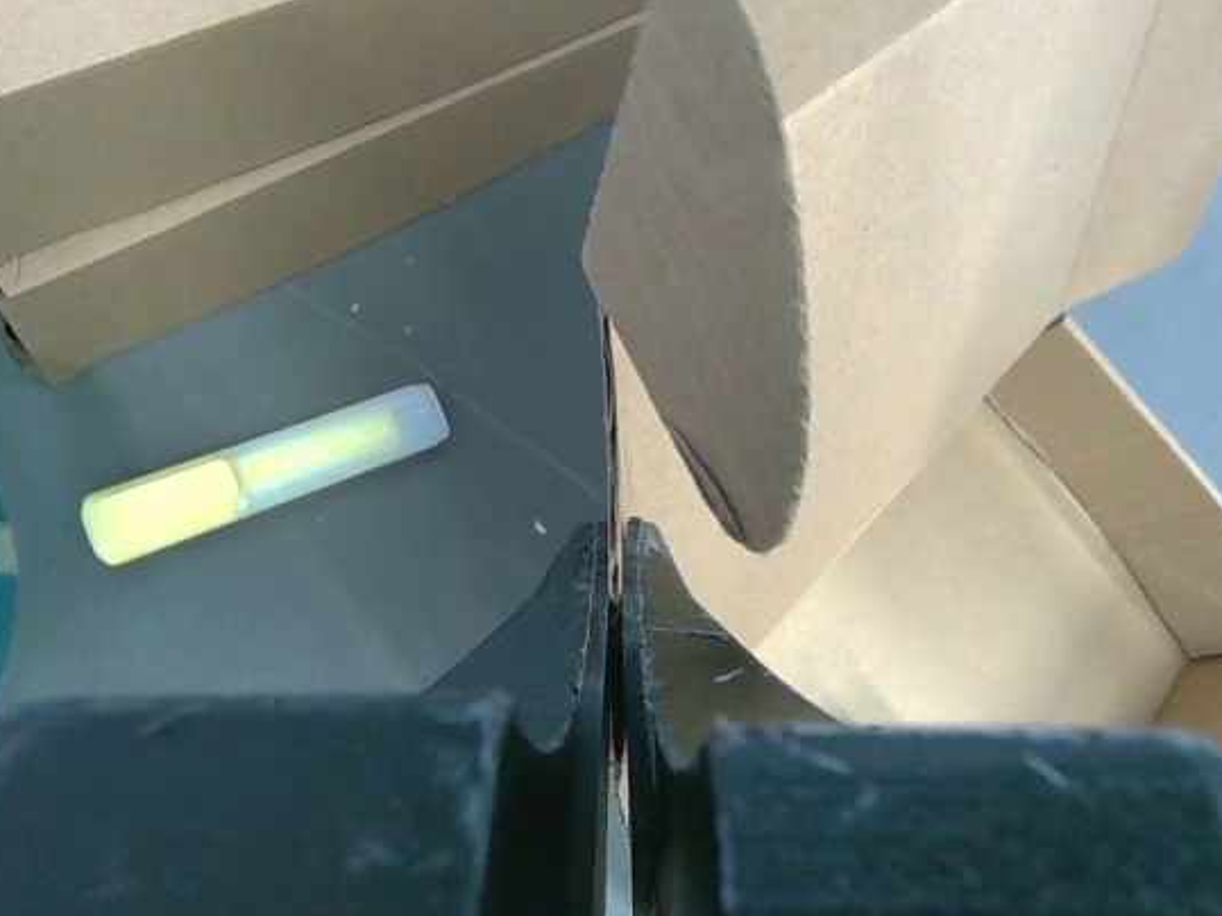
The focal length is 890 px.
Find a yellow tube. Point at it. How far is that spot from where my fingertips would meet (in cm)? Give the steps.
Where the fingertips would meet: at (617, 546), depth ≈ 14.9 cm
Yellow tube: at (264, 472), depth ≈ 29.0 cm
Forward = object depth − fingertip depth = 29.0 − 14.9 = 14.1 cm
Right of the fingertips ≈ -11.5 cm
Down from the fingertips ≈ -0.6 cm
Total distance = √(forward² + right² + down²) = √(14.1² + (-11.5)² + (-0.6)²) = 18.2 cm
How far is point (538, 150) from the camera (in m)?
0.374
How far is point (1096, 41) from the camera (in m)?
0.226
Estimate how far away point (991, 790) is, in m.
0.032
